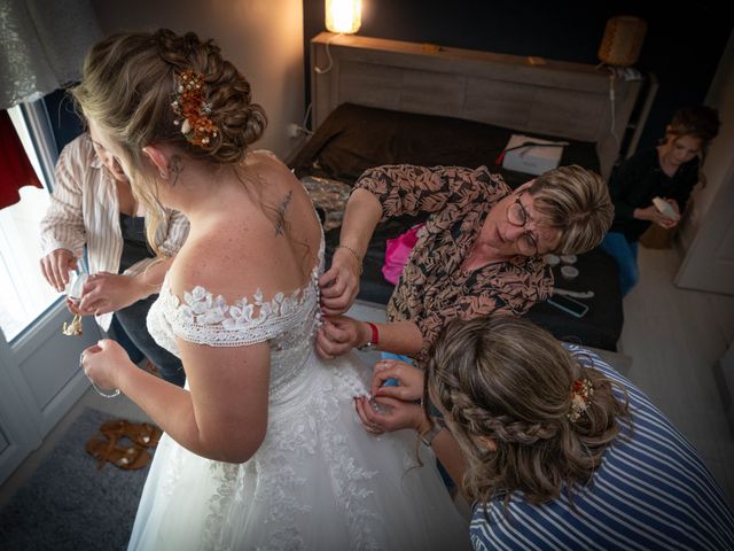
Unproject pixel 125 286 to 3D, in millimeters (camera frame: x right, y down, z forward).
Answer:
(-716, 32, 1470)

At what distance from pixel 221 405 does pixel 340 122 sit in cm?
303

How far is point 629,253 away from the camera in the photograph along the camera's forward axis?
2.47 m

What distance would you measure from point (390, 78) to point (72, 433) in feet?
10.1

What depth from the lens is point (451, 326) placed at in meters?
1.06

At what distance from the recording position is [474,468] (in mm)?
1009

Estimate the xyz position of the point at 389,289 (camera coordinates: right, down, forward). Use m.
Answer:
(0.10, 0.06, 2.12)

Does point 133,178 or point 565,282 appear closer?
point 133,178

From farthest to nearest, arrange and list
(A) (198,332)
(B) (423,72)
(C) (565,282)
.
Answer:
1. (B) (423,72)
2. (C) (565,282)
3. (A) (198,332)

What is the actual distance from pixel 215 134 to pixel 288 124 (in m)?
3.33

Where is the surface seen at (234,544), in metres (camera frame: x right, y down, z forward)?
(-0.30, 0.60, 1.11)

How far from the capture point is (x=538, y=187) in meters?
1.40

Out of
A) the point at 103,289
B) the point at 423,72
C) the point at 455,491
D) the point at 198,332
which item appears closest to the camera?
the point at 198,332

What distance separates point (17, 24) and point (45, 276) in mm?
760

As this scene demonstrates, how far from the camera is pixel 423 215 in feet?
8.50

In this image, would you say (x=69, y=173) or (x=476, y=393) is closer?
(x=476, y=393)

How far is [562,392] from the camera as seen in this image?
927mm

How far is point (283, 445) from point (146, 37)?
0.89 meters

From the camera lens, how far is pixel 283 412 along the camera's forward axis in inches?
47.3

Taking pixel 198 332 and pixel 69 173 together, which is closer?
pixel 198 332

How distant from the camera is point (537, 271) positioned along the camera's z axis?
1487mm

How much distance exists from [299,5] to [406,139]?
1.52m

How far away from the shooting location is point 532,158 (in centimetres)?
306
